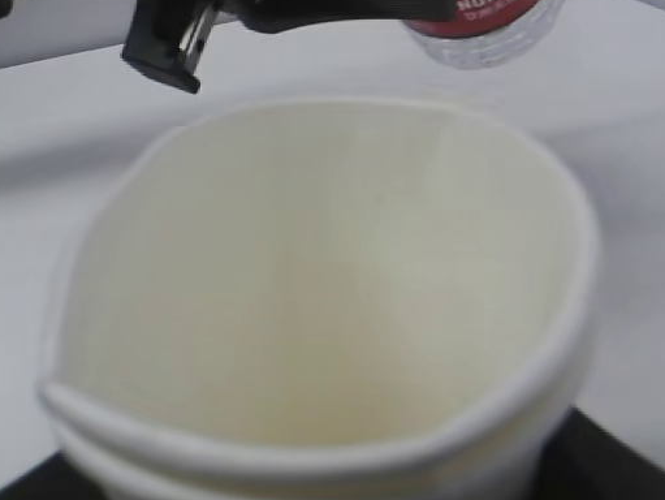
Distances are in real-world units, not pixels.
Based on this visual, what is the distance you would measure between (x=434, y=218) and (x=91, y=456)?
0.213ft

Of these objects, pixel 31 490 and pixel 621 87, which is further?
pixel 621 87

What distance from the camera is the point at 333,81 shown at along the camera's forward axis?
515 mm

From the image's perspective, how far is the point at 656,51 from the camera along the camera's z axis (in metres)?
0.46

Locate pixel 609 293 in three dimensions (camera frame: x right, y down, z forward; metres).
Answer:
(0.113, 0.018, 0.261)

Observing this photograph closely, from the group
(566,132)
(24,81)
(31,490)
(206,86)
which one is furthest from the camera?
(24,81)

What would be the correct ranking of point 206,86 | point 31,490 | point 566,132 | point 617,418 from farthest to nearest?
point 206,86, point 566,132, point 617,418, point 31,490

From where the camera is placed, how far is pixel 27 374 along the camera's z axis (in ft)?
0.90

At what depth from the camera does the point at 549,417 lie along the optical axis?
0.297ft

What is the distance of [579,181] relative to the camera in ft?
1.07

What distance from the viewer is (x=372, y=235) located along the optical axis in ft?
0.39

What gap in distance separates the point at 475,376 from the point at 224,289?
4.6cm

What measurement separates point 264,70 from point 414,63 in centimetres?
13.3

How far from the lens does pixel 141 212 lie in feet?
0.32

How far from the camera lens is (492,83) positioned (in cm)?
45.9

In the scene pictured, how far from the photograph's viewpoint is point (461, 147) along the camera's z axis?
10.4 cm

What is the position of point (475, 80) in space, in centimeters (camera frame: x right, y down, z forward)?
(10.6, -12.5, 47.0)

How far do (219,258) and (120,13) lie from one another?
64.9cm

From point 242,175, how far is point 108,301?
3.2cm

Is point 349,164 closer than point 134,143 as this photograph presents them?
Yes

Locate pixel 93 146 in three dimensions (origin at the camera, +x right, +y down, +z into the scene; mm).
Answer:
(-174, -75, 469)

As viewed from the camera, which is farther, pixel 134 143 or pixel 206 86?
pixel 206 86
